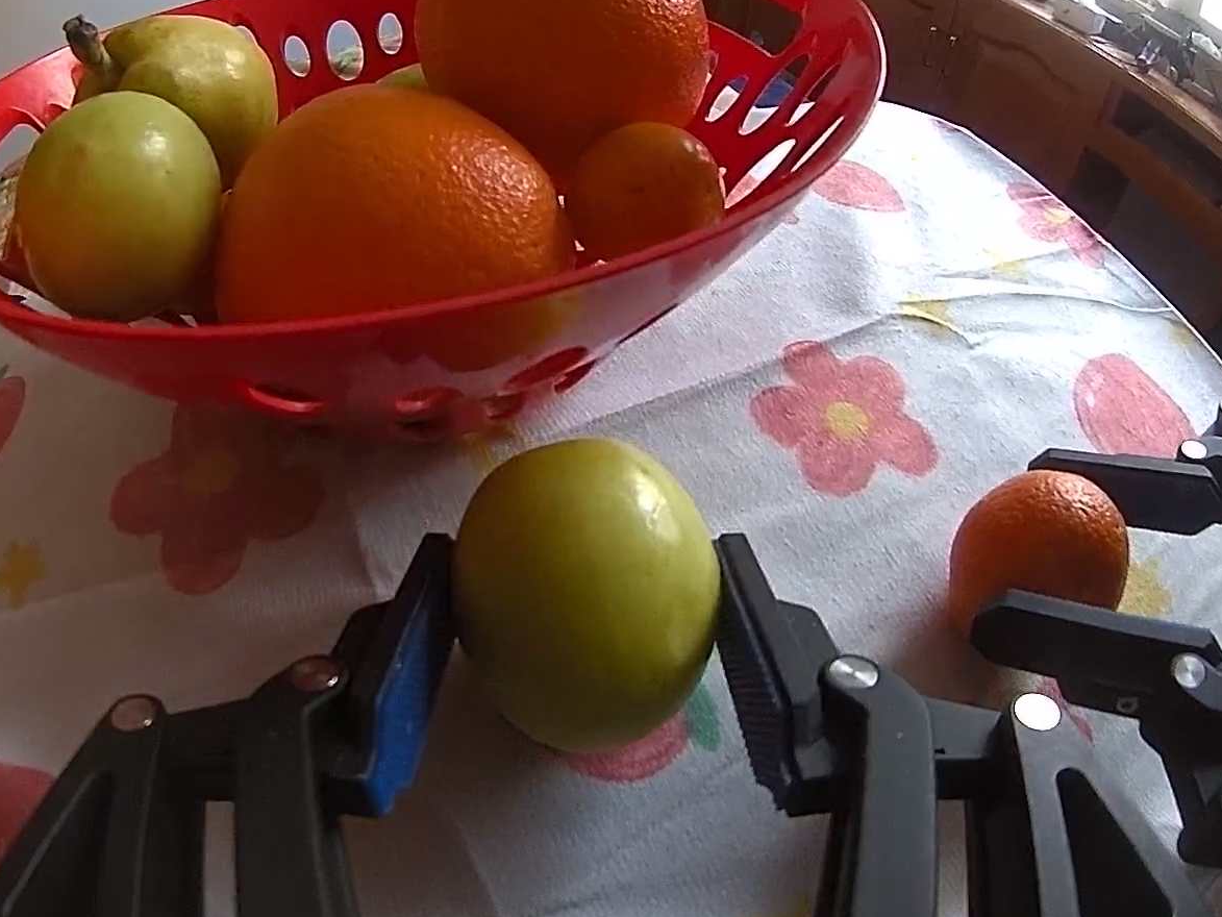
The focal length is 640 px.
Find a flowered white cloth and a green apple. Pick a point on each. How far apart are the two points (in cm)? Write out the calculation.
Flowered white cloth: at (608, 891), depth: about 9.5 cm
Green apple: at (585, 558), depth: about 9.3 cm
Difference across the image: about 7.2 cm
Depth difference = 9.5 - 9.3 = 0.2 cm
Distance = sqrt(difference across the image^2 + depth difference^2) = sqrt(7.2^2 + 0.2^2) = 7.2 cm
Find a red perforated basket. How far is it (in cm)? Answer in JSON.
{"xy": [441, 369], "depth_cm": 8.5}
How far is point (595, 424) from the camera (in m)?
0.17
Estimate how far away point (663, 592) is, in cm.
9.4
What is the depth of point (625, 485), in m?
0.10
